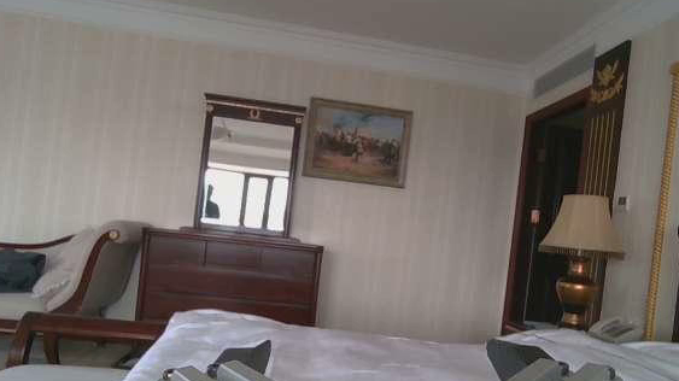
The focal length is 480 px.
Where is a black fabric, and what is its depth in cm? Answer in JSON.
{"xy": [3, 270], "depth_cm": 282.8}
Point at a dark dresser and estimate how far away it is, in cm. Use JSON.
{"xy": [192, 269], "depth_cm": 305.8}
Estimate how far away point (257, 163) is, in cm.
353.9
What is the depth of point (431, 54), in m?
3.752
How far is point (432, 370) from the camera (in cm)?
127.1
